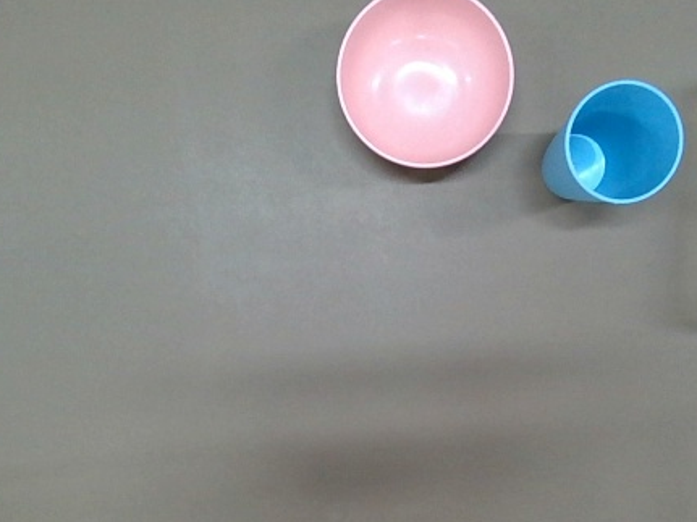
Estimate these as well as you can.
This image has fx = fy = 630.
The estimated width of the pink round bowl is 5 inches.
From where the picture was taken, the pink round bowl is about 20 inches away.
